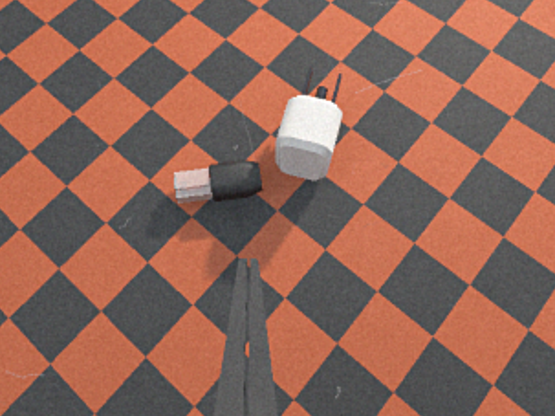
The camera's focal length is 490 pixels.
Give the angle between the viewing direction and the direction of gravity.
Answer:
19°
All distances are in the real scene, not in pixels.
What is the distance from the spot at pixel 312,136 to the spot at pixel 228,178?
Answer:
1.6 inches
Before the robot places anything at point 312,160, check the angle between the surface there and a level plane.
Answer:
89°
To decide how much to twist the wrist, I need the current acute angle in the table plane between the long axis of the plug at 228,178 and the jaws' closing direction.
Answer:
8°
